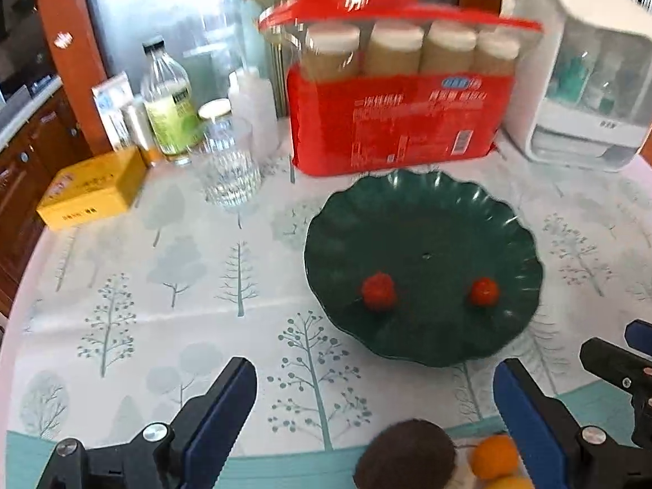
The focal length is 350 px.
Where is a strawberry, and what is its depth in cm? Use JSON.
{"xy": [379, 291], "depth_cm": 29.6}
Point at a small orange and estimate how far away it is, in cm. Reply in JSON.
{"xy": [492, 454], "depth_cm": 21.4}
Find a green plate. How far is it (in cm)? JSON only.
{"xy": [423, 227], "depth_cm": 37.7}
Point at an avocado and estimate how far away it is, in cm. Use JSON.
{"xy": [405, 460], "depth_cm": 19.5}
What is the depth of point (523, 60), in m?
0.391
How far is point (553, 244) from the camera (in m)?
0.379
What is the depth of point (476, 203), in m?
0.388
